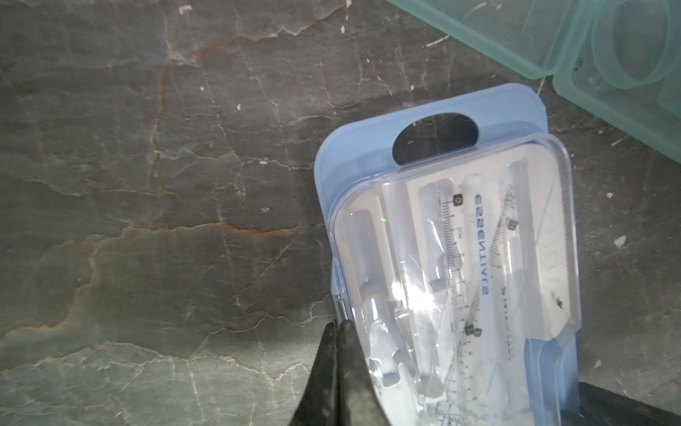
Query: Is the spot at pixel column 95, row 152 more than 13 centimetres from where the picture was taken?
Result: no
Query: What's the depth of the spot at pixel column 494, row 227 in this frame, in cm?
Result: 9.8
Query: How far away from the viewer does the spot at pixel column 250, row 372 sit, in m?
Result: 0.110
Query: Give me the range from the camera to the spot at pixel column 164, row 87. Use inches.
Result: 3.5
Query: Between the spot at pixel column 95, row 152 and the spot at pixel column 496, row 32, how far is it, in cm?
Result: 17.0
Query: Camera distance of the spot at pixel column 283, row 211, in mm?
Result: 102
